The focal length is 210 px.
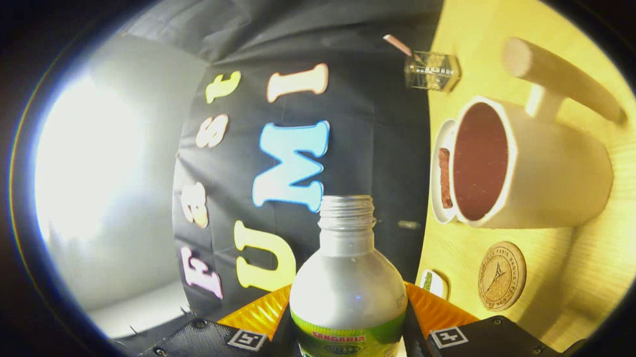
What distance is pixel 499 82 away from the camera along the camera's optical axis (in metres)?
0.16

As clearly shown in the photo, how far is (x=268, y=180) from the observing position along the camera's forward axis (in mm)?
764

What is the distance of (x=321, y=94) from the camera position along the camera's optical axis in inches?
29.21

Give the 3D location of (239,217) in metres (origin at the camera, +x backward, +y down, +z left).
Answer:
(-0.801, 0.171, 0.322)

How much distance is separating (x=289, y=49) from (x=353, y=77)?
42.7 cm

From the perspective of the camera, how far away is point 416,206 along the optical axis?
0.58 metres

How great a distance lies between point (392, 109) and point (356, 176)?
0.29 m

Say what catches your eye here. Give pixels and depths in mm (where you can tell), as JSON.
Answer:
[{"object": "cup", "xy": [531, 171]}, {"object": "uncapped aluminium juice bottle", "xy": [347, 306], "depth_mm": 76}]

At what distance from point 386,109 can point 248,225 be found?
0.69m

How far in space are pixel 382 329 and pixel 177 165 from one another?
128.0cm

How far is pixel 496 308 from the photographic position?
3.47 inches

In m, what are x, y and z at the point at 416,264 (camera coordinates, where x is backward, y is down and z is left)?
(-0.554, 0.305, -0.301)

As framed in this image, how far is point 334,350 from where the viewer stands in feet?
0.23

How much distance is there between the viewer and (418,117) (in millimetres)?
608

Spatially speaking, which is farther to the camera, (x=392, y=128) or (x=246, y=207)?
(x=246, y=207)

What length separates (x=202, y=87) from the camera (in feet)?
3.49

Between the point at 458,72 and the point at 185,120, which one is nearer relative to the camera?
the point at 458,72

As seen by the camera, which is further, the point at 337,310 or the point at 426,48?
the point at 426,48
